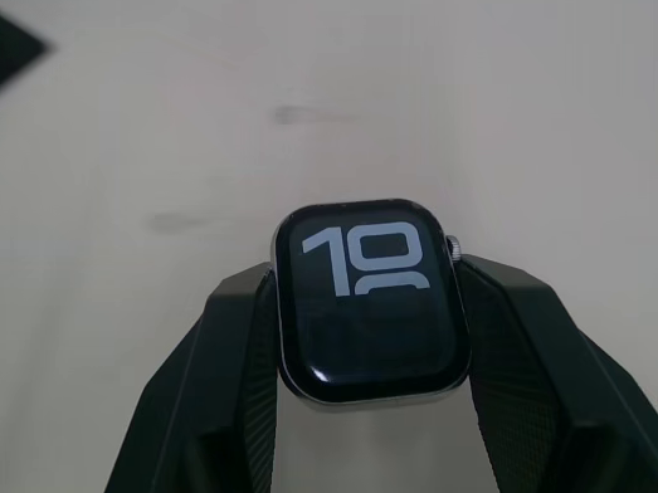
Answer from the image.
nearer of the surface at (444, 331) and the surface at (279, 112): the surface at (444, 331)
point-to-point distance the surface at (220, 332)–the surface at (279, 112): 0.115m
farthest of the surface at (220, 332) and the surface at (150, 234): the surface at (150, 234)
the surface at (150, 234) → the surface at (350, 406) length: 0.092m
